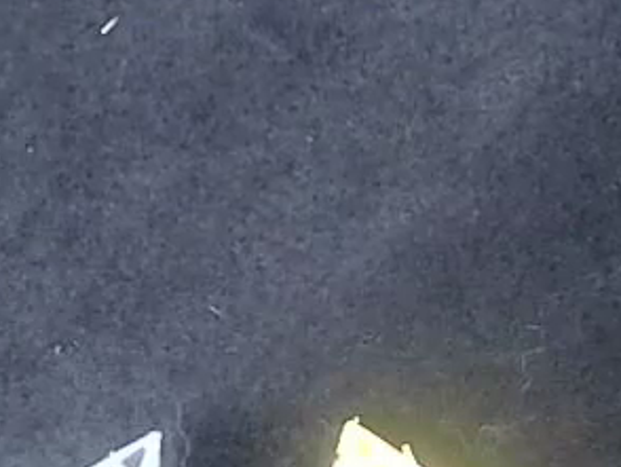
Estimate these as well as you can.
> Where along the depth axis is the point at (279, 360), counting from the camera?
13.0 cm
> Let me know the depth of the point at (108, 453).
12.7 cm
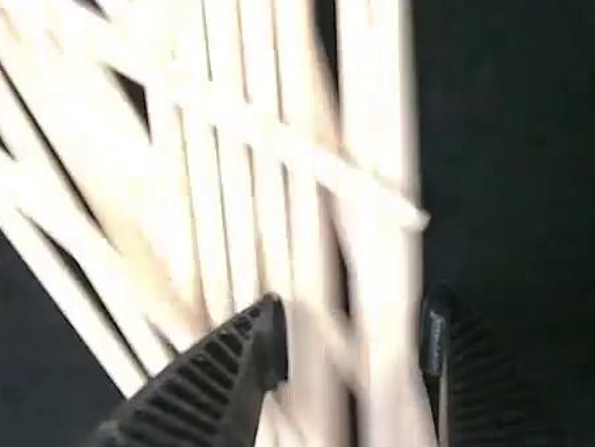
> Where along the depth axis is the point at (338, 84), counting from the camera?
11.2 cm
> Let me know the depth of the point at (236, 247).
12.5 cm
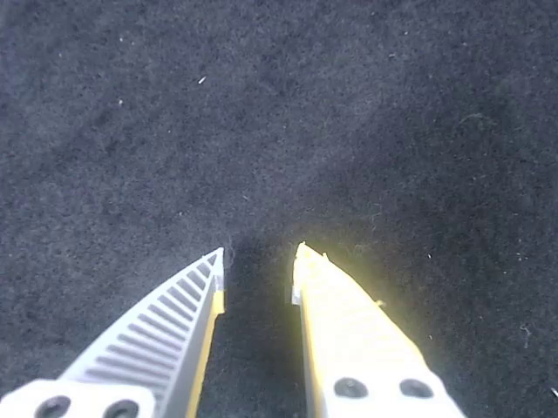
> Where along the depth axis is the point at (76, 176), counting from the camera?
12.8 cm
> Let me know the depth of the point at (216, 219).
13.0 cm
